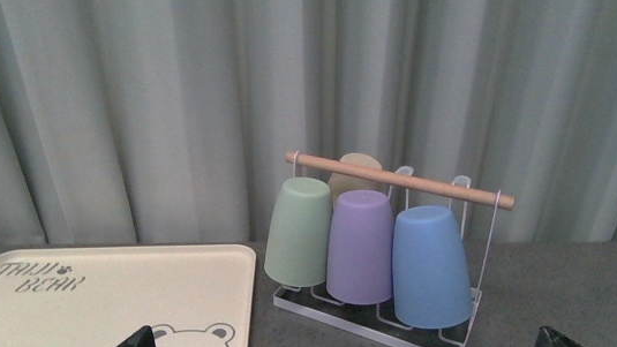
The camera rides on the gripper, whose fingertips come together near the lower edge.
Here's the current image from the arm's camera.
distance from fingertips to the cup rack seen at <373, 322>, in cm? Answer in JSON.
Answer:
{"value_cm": 44.7}
